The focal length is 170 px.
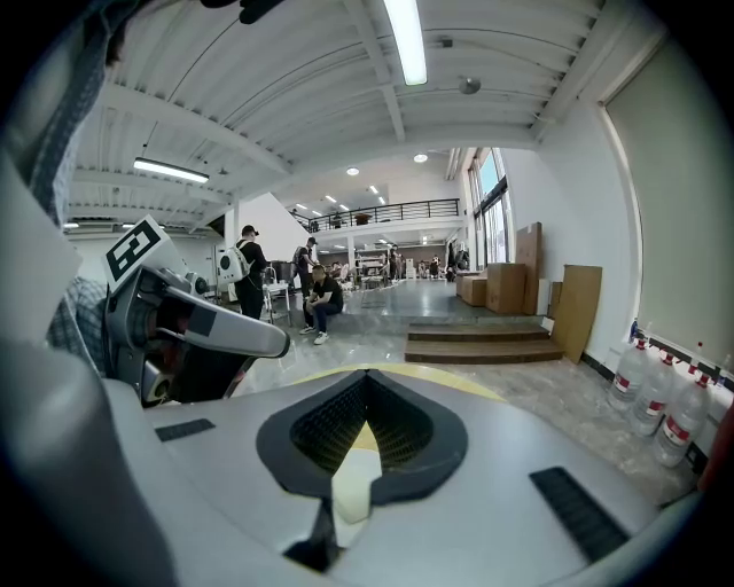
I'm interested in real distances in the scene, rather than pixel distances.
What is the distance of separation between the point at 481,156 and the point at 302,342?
6.733 meters

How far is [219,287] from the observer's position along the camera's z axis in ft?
13.670

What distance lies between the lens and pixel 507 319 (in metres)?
1.854

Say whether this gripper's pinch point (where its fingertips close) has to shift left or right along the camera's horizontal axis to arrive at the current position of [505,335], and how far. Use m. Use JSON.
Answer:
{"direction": "right", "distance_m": 1.572}

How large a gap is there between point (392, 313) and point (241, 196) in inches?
149.18

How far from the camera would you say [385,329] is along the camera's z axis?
2.461 meters

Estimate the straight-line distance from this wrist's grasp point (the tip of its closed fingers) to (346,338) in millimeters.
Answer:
2421

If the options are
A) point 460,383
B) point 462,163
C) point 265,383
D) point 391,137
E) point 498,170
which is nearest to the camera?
point 460,383

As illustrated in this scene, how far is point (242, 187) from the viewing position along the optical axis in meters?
2.837

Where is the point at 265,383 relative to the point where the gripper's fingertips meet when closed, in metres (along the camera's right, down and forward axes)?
(-0.978, 0.871, 1.313)

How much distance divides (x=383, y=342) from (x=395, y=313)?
50.7 centimetres

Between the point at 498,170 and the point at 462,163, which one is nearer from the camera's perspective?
the point at 498,170

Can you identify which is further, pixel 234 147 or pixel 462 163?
pixel 462 163

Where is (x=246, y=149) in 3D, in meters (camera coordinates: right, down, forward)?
(-1.590, -1.820, 1.635)

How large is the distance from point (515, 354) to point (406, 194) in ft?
19.663

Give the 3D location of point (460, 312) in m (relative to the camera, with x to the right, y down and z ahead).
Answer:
(1.351, 0.352, 2.336)

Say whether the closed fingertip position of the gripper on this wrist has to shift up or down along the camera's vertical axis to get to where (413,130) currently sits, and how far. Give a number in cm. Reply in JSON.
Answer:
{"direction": "up", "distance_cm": 213.6}

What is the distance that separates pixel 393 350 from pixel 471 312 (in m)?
1.279

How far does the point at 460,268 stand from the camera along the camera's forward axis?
5765mm

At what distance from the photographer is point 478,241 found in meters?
5.146

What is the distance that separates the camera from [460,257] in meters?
5.666

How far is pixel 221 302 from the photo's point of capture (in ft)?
12.825

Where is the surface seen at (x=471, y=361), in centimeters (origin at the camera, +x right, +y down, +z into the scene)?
(106.5, 75.0, 153.9)

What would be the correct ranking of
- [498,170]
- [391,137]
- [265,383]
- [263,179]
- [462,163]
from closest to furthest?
[265,383], [391,137], [263,179], [498,170], [462,163]

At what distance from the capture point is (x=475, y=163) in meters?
4.524

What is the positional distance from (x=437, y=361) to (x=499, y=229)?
158.38 inches

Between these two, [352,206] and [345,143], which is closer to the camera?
[345,143]
